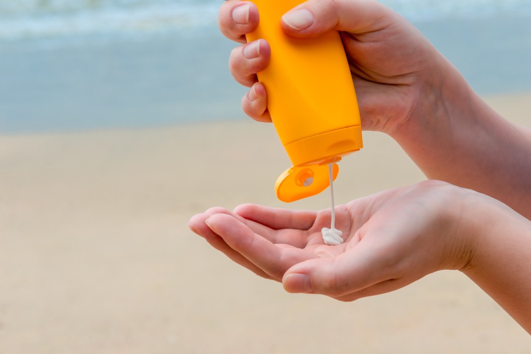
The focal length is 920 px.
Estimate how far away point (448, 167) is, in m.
0.61
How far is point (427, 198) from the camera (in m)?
0.50
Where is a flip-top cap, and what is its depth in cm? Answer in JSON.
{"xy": [304, 181], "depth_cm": 56.0}
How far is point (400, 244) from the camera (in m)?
0.47
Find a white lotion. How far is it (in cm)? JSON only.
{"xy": [332, 231], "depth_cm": 53.4}
